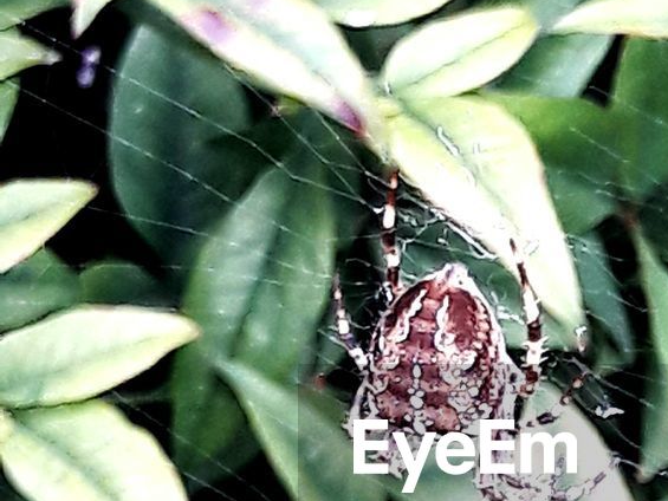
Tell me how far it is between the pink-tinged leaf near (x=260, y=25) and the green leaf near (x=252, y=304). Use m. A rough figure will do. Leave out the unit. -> 0.03
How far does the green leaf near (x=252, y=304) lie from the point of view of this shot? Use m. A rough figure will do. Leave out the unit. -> 0.18
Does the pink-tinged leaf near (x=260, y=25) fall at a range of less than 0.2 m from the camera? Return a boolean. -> true
